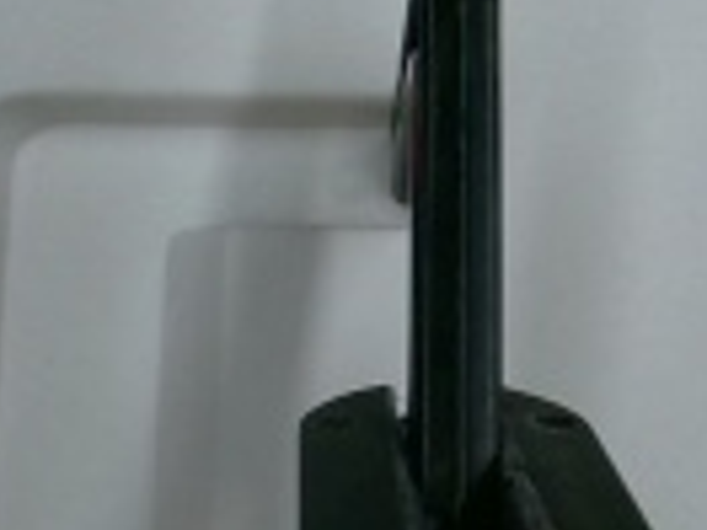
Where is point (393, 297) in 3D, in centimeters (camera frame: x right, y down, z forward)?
(0.4, 0.4, 12.6)

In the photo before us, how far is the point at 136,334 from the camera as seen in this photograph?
0.416 ft

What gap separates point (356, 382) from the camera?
0.403ft

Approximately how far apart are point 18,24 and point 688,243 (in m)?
0.08

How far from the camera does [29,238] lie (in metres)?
0.13

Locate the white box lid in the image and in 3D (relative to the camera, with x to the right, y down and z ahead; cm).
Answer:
(698, 168), at (3.9, -1.1, 13.6)

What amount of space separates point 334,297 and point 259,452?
0.02 meters

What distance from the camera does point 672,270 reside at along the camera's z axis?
0.435 feet

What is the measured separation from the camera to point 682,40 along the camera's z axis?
14.1cm

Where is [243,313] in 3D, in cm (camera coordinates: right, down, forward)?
(-1.2, 0.5, 12.6)

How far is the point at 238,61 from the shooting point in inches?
5.35

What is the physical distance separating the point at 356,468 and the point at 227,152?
2.11 inches

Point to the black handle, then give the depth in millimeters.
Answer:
(447, 168), 95 millimeters

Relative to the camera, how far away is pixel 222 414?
12.3 cm

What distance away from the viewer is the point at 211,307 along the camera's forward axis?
0.13m
